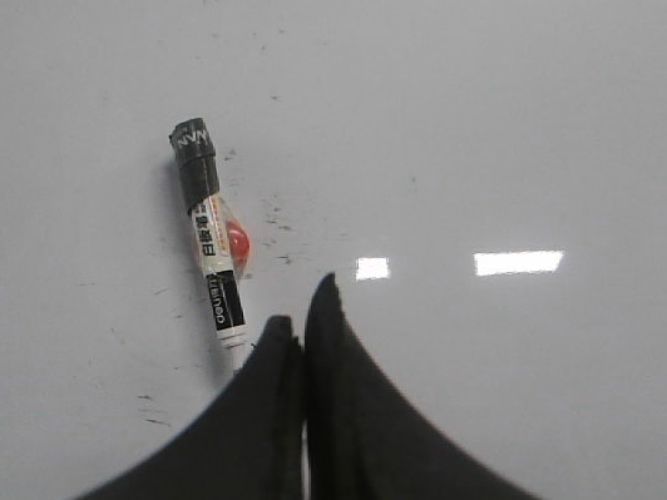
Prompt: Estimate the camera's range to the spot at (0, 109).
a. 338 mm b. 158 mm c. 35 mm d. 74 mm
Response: a. 338 mm

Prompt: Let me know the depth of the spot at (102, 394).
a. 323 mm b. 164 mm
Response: a. 323 mm

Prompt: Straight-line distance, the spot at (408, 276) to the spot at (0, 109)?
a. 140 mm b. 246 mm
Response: b. 246 mm

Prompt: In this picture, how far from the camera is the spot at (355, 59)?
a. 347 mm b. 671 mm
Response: a. 347 mm

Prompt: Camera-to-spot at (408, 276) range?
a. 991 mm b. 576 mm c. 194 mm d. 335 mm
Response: d. 335 mm

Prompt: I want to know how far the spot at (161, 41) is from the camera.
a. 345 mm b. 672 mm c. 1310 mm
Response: a. 345 mm

